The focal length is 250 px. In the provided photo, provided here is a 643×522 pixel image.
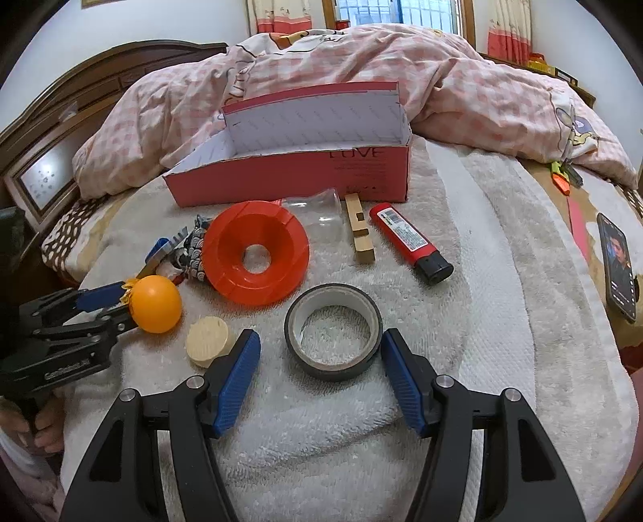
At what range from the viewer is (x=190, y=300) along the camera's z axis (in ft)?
0.543

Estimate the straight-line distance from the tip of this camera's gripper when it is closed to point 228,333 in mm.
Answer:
54

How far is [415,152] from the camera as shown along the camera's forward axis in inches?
10.85

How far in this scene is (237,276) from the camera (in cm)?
15.3

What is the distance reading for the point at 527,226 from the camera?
16.6 cm

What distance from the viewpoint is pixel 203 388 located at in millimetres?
71

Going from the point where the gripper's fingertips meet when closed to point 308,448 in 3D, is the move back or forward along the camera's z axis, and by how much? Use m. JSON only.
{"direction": "back", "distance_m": 0.037}

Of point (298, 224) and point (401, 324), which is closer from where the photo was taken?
point (401, 324)

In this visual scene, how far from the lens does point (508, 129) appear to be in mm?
235

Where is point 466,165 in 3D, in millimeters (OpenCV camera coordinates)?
(181, -131, 251)

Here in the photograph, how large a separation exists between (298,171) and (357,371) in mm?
168

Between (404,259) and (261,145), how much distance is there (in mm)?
319

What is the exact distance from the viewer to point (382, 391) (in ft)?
0.351

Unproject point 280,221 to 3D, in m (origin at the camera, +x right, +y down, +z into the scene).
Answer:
(-0.027, -0.032, 0.159)

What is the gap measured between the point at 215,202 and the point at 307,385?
22.3 cm

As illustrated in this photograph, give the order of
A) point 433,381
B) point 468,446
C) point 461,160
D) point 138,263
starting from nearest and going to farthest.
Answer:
point 468,446 < point 433,381 < point 138,263 < point 461,160

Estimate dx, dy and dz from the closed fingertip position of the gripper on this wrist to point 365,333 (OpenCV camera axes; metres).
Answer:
(0.023, -0.002, 0.001)

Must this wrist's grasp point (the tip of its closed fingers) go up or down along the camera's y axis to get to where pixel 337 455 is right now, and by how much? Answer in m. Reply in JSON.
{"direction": "down", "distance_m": 0.048}

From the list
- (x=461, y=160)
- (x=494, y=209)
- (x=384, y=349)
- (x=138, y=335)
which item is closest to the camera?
(x=384, y=349)

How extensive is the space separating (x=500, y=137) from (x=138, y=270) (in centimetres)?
49.1

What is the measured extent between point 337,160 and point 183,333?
0.176m

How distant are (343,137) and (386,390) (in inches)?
13.00

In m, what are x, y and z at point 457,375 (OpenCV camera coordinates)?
(0.068, 0.053, 0.103)

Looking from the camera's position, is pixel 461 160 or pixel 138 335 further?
pixel 461 160

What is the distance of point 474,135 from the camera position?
26.9 centimetres

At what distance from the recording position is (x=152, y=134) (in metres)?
0.349
